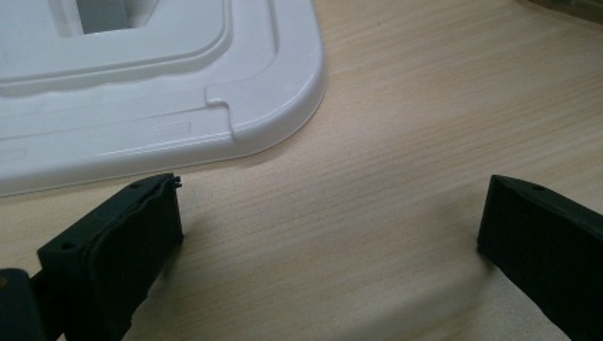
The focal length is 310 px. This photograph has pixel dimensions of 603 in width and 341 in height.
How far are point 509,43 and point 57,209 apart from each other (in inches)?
7.58

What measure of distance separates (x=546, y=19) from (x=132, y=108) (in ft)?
0.609

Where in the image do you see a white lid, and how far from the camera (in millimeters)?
[142, 91], 117 millimeters

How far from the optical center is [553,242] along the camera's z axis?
0.212ft

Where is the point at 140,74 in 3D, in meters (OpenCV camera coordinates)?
(-0.062, -0.037, 0.118)

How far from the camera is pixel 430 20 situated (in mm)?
143

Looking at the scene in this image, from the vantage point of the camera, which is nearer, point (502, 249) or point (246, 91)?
point (502, 249)

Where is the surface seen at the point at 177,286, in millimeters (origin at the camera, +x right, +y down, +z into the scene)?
(-38, 36, 95)

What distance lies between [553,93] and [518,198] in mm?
84

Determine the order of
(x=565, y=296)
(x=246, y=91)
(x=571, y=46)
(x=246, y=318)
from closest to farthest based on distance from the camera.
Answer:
1. (x=565, y=296)
2. (x=246, y=318)
3. (x=246, y=91)
4. (x=571, y=46)

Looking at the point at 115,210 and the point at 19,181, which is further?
the point at 19,181

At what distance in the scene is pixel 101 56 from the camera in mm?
118

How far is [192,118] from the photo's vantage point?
0.356 ft

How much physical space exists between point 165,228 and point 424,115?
3.93 inches

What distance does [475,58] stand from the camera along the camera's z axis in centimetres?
13.3

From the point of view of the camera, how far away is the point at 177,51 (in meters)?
0.119

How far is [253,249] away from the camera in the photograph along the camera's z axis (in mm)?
99

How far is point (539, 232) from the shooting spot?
6.8 centimetres
